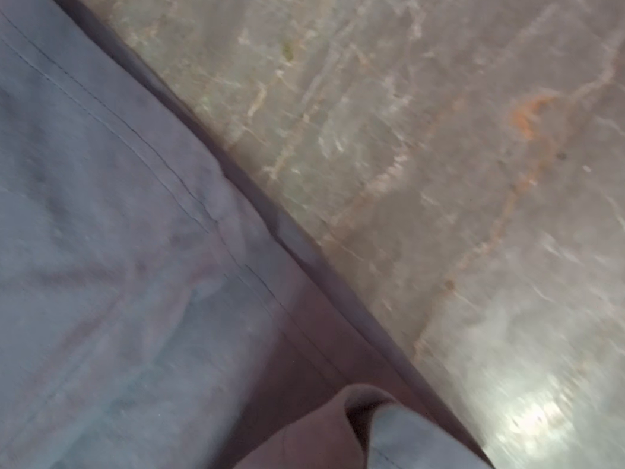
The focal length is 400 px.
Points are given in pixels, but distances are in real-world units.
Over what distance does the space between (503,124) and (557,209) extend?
0.04 meters

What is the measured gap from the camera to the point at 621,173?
0.15m

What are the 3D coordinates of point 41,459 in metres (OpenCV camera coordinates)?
(-0.114, 0.089, 0.166)

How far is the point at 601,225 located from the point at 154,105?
0.607 feet

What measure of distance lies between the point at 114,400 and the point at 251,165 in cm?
10.8

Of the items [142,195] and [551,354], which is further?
[142,195]

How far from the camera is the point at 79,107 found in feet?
0.57

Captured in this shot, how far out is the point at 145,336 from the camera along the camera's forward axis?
163 mm

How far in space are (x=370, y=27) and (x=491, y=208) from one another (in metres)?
0.09

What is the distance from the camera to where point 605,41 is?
0.15m

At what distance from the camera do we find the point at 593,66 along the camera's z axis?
0.16m

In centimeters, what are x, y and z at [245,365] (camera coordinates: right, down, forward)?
(-2.8, 5.1, 16.4)

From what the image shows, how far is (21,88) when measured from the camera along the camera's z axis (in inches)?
6.67

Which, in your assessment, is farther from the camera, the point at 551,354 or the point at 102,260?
the point at 102,260

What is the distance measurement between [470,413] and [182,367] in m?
0.12

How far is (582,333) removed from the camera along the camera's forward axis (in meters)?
0.15

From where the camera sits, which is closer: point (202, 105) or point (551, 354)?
point (551, 354)

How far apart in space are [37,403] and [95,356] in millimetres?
34

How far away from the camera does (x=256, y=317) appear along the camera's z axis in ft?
0.54

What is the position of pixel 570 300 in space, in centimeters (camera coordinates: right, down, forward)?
(10.1, 2.4, 15.0)

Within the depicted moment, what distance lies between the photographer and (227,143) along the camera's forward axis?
17.7cm
